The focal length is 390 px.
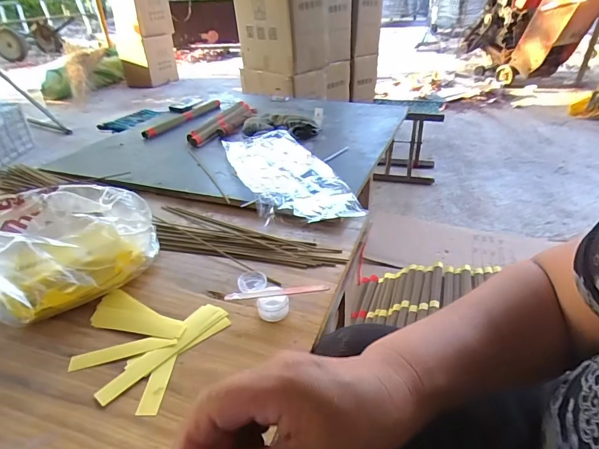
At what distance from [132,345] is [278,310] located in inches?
6.45

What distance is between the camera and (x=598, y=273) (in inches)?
9.38

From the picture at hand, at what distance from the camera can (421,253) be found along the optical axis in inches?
48.18

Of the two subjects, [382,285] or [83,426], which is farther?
[382,285]

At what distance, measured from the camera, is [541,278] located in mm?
287

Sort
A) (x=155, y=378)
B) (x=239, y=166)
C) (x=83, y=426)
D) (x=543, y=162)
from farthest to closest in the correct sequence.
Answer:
(x=543, y=162)
(x=239, y=166)
(x=155, y=378)
(x=83, y=426)

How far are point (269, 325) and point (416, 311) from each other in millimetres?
519

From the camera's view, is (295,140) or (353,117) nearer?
(295,140)

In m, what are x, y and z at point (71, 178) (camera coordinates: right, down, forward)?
(-0.480, -0.096, 0.813)

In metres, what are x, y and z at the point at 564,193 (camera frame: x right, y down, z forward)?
(1.061, -0.126, 1.544)

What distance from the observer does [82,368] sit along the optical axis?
40.3 centimetres

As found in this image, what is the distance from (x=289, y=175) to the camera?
0.713m

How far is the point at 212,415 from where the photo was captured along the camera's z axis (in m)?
0.175

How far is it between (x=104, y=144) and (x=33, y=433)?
0.748m

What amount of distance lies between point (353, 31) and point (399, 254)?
4.582 ft

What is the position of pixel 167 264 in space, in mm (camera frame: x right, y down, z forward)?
(-189, 57, 554)

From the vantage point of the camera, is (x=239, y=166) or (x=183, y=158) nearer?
(x=239, y=166)

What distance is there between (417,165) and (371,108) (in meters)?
0.742

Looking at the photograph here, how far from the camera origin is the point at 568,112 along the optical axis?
7.477 feet

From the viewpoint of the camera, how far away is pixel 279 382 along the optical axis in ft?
0.591

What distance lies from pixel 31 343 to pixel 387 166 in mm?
1509

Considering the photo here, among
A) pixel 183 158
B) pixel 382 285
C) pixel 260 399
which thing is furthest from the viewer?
pixel 382 285

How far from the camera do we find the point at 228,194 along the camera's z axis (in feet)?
2.232
